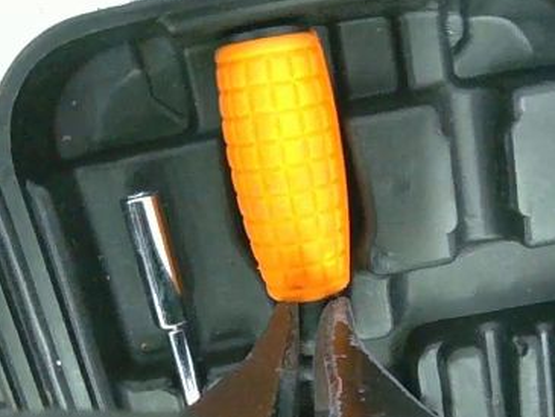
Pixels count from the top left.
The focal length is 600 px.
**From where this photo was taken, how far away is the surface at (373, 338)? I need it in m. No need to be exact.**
Roughly 0.15 meters from the viewpoint.

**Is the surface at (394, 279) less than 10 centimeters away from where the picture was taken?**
No

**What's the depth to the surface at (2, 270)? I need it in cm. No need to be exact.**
Estimated at 14 centimeters.

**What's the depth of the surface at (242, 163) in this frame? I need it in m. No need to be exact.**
It's about 0.13 meters away.

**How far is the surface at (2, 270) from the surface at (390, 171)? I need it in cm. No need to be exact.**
Just about 9 centimeters.

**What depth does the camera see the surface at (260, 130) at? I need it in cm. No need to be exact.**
I'd say 13 centimeters.

